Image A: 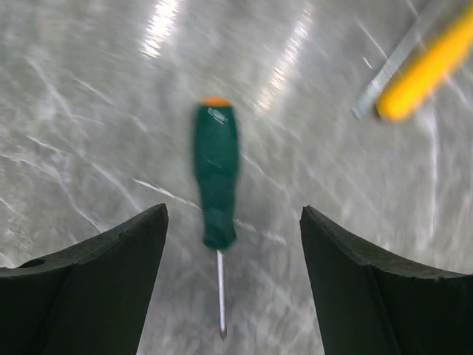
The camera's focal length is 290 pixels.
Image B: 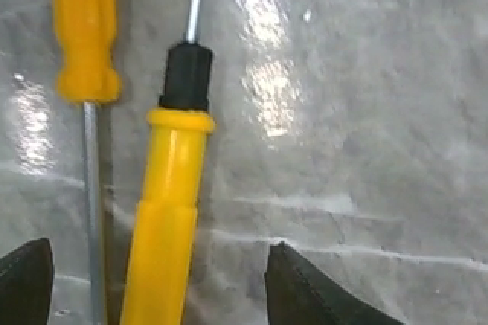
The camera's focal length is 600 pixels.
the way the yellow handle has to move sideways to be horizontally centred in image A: left.
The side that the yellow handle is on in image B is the left.
